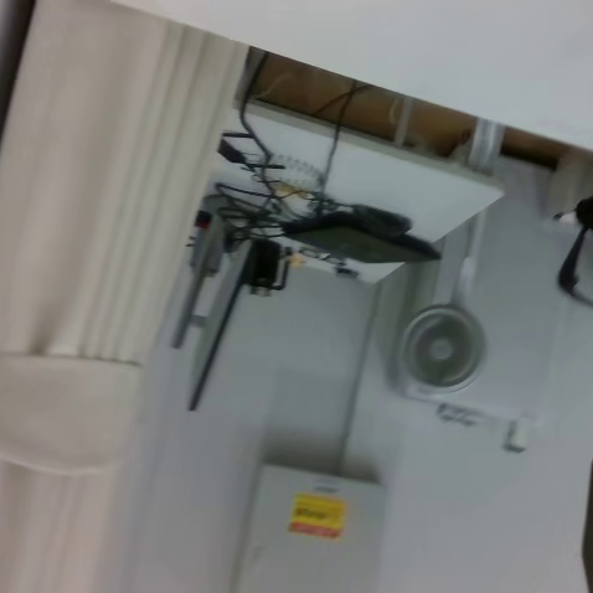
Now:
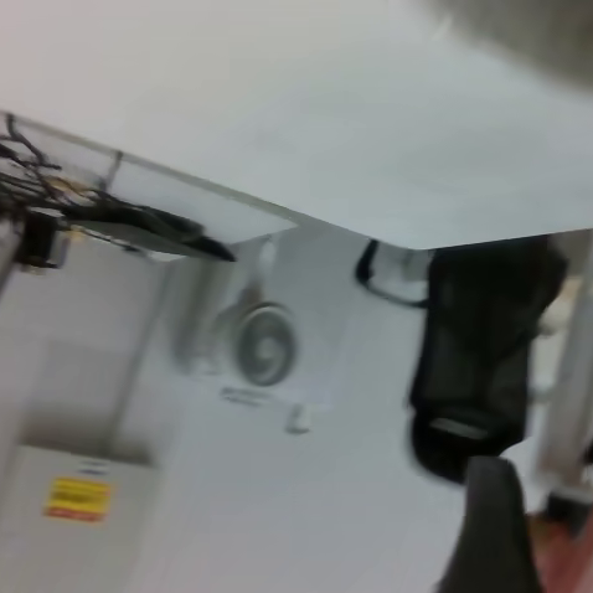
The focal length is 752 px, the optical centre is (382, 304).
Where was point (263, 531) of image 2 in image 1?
[489, 552]
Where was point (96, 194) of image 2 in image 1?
[314, 196]
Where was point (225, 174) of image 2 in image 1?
[441, 78]
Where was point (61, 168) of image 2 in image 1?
[284, 167]
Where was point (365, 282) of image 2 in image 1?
[569, 288]
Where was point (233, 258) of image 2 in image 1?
[439, 256]
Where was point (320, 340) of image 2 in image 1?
[529, 353]
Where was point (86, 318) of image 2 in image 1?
[307, 346]
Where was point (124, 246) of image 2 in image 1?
[337, 266]
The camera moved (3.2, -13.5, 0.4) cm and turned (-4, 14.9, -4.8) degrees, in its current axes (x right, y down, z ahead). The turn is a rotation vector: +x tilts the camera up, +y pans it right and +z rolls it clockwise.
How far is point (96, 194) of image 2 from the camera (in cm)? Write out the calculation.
Match in image 1: (314, 196)
Lens distortion: small
With the camera's turn undone = (314, 196) rotated by (4, -14.9, 4.8) degrees = (118, 119)
Parallax in y = 119 - 194 = -75 px
Pixels from centre = 119 - 304 = -185 px
Depth = (focal length × move down - pixels from centre × move ahead) / parallax = (752 × (-13.5) - (-185) × 0.4) / (-75) = (-10152 - (-74)) / (-75) = -10078 / (-75) = 134.4 cm
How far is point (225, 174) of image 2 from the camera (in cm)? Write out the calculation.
Match in image 1: (441, 78)
Lens distortion: small
With the camera's turn undone = (441, 78) rotated by (4, -14.9, 4.8) degrees = (265, 14)
Parallax in y = 14 - 174 = -160 px
Pixels from centre = 14 - 304 = -290 px
Depth = (focal length × move down - pixels from centre × move ahead) / parallax = (752 × (-13.5) - (-290) × 0.4) / (-160) = (-10152 - (-116)) / (-160) = -10036 / (-160) = 62.7 cm
